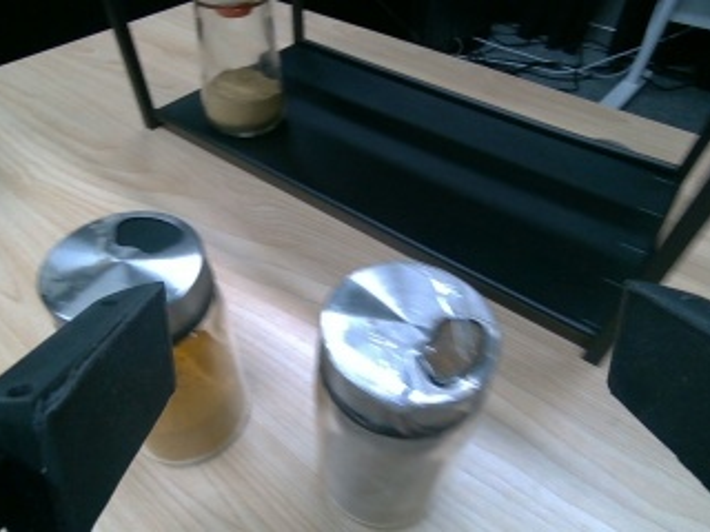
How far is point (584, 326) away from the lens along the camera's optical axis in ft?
0.853

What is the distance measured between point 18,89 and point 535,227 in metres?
0.456

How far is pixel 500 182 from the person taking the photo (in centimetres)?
34.9

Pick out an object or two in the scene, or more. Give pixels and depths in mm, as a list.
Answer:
- black shelf rack [493, 189]: 343 mm

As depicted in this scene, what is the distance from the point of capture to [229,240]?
30.5 cm

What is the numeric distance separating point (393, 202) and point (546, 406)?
0.158 m

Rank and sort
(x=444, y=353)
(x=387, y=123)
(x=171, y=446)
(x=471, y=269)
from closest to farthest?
(x=444, y=353) → (x=171, y=446) → (x=471, y=269) → (x=387, y=123)

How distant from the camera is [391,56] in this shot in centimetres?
51.6

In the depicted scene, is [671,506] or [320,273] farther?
[320,273]

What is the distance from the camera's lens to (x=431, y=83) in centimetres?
47.5

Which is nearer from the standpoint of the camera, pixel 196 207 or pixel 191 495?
pixel 191 495

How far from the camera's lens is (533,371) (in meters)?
0.250

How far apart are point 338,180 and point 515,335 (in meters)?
0.158

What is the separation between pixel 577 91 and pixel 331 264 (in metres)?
1.989

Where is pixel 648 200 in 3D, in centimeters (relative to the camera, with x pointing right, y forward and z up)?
(20.7, 34.3, 4.6)

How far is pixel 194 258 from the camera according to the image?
151 millimetres

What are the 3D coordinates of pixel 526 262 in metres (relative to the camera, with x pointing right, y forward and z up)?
(0.104, 0.295, 0.002)

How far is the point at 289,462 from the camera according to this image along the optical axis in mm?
210
